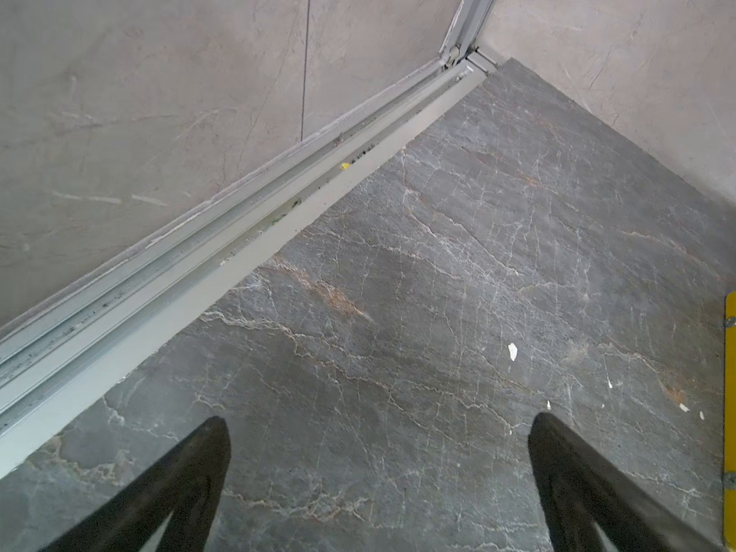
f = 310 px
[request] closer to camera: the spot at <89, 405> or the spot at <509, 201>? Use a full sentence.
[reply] Between the spot at <89, 405> and the spot at <509, 201>, the lens is nearest to the spot at <89, 405>.
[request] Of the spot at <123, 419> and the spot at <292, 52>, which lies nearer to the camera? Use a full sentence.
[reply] Between the spot at <123, 419> and the spot at <292, 52>, the lens is nearest to the spot at <123, 419>.
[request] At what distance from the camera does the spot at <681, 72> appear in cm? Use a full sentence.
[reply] The camera sees the spot at <681, 72> at a depth of 30.7 cm.
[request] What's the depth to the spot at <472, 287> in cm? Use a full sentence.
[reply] From the look of it, the spot at <472, 287> is 21.2 cm from the camera.
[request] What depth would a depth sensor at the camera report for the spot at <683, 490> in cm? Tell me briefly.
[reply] The depth of the spot at <683, 490> is 18.1 cm.
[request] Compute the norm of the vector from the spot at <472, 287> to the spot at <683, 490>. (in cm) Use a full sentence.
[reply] The estimated distance from the spot at <683, 490> to the spot at <472, 287> is 16.5 cm.
